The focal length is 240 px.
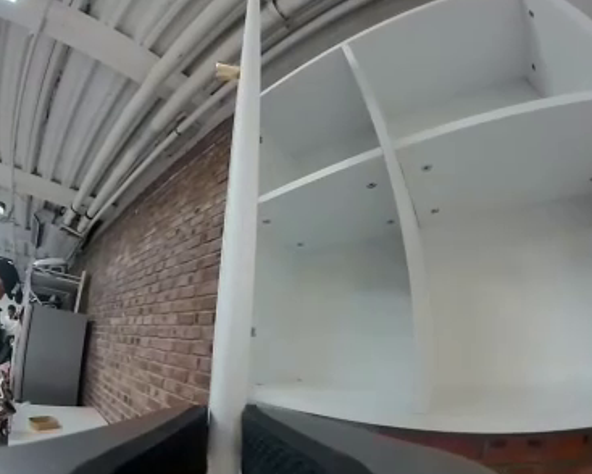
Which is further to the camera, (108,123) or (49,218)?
(49,218)

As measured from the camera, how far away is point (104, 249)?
6.644ft

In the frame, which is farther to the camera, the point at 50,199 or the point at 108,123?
the point at 50,199

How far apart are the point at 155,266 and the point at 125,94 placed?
4.254ft

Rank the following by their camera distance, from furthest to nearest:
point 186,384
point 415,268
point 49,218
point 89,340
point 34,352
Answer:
point 49,218
point 89,340
point 34,352
point 186,384
point 415,268

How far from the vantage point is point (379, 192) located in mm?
408

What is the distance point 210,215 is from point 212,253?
0.686 feet

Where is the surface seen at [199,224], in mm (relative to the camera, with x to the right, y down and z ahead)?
(-447, -68, 1098)

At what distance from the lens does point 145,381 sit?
35.37 inches

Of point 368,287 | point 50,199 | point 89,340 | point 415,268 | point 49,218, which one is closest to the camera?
point 415,268

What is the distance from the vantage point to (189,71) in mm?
1380

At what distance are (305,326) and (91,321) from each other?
2.291 m

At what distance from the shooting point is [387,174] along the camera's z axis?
373 mm

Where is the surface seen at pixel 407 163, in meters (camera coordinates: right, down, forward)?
(0.158, -0.105, 0.354)

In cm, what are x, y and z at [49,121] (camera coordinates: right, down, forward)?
(-192.5, -112.0, 134.6)

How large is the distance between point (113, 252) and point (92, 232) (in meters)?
1.335

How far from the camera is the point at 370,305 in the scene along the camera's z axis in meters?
0.484

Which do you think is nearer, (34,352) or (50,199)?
(34,352)

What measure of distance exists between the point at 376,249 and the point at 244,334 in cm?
46.1

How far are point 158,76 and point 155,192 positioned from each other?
84.6cm

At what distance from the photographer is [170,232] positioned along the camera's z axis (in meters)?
1.246

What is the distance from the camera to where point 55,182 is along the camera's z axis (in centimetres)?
195.1

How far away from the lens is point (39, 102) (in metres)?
1.152
